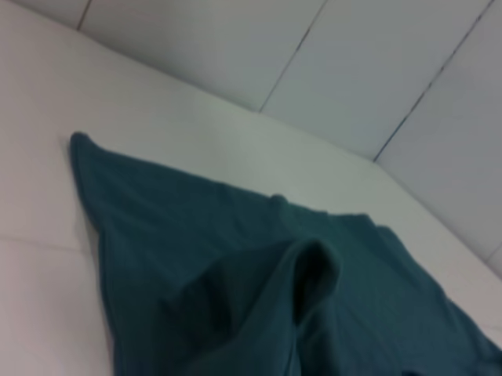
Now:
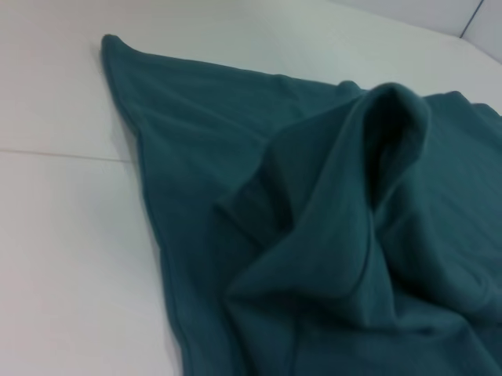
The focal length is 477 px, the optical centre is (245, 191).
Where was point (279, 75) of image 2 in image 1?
[222, 183]
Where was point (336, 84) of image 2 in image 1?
[269, 196]
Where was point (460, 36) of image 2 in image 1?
[374, 160]
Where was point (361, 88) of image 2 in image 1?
[289, 201]
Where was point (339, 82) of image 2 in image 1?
[271, 194]
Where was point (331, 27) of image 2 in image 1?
[268, 141]
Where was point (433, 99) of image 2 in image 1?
[346, 219]
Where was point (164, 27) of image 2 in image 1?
[126, 127]
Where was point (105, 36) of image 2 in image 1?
[75, 133]
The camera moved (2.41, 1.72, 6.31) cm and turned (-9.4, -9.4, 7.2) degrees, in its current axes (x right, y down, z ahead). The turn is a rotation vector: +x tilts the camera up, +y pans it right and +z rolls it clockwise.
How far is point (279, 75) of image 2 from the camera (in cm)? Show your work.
Same point in image 1: (222, 183)
Lens distortion: small
With the camera's turn undone = (222, 183) rotated by (9.4, 9.4, -7.2) degrees = (295, 102)
Shift in y = 102 − 75 = 27 px
Pixels from centre = 102 − 191 = -89 px
Depth = (focal length × move down − pixels from centre × move ahead) / shift = (477 × 1.72 − (-89) × 6.31) / 27 = (820.44 − (-561.59)) / 27 = 1382.03 / 27 = 51.2 cm
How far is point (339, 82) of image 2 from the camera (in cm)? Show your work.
Same point in image 1: (271, 194)
Lens distortion: small
With the camera's turn undone = (271, 194) rotated by (9.4, 9.4, -7.2) degrees = (347, 106)
Shift in y = 106 − 82 = 24 px
Pixels from centre = 106 − 191 = -85 px
Depth = (focal length × move down − pixels from centre × move ahead) / shift = (477 × 1.72 − (-85) × 6.31) / 24 = (820.44 − (-536.35)) / 24 = 1356.79 / 24 = 56.5 cm
